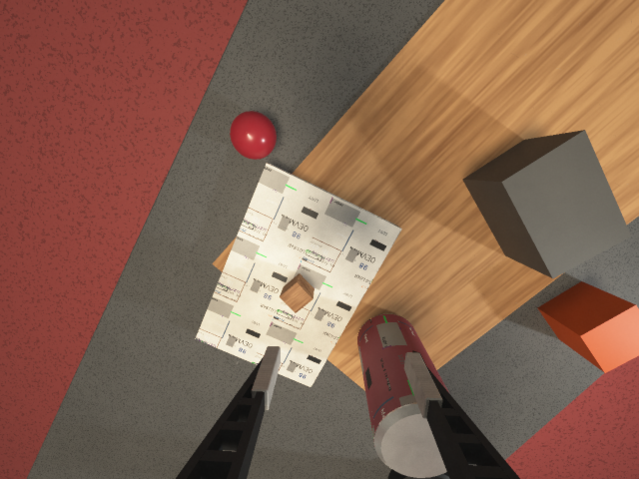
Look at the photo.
### distance from the point at [570, 64] to the block located at [297, 293]?
312 millimetres

### Need depth of the cube located at [595, 324] from the camera.
235 millimetres

### Which is the more faraway one, the can located at [395, 397] or the book located at [283, 250]?
the book

### Which is the more faraway one, the block located at [297, 293] or the ball located at [253, 135]?
the block

### So how far away from us is the point at [148, 345] in this picture?
314 millimetres

### what is distance of the point at [568, 99] to the camera
231 millimetres

### If you measured from the camera, would the point at [570, 64] or the point at [535, 363] be closer?
the point at [570, 64]

### What's the camera depth reading for the point at [463, 35]?
221 millimetres

